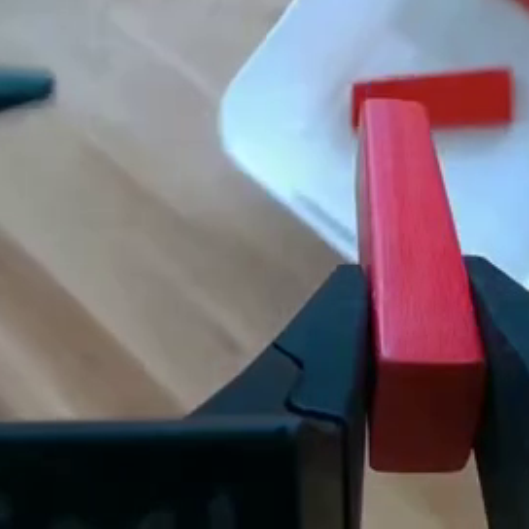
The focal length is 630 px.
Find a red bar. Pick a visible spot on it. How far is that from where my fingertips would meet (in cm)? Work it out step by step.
Where the fingertips would meet: at (409, 289), depth ≈ 10.9 cm
Red bar: at (409, 267), depth ≈ 9.5 cm
Forward = object depth - fingertip depth = 9.5 - 10.9 = -1.4 cm
Right of the fingertips ≈ -0.1 cm
Down from the fingertips ≈ -0.6 cm
Distance = √(forward² + right² + down²) = √((-1.4)² + (-0.1)² + (-0.6)²) = 1.5 cm
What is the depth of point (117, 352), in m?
0.34
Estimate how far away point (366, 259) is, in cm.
10.6
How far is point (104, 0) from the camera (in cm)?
38.0
